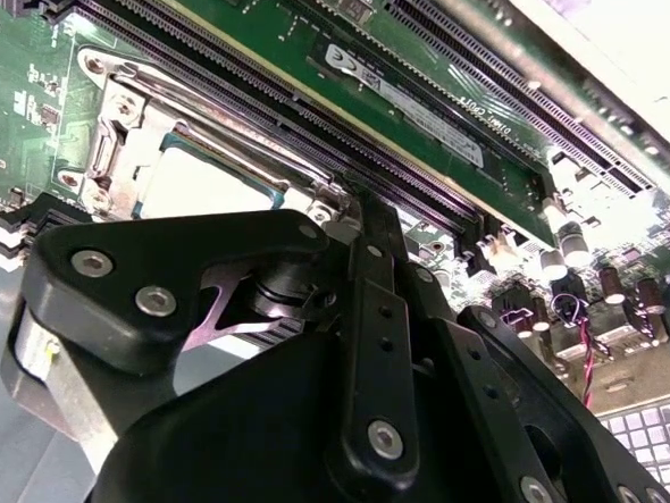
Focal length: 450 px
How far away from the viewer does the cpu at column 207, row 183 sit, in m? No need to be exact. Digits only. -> 0.15
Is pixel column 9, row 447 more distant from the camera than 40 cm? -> No.
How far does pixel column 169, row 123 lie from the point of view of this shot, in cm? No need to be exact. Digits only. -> 14
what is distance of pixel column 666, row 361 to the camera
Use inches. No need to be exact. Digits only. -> 6
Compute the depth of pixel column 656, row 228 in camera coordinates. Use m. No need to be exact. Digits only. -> 0.15
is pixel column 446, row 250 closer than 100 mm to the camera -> No.
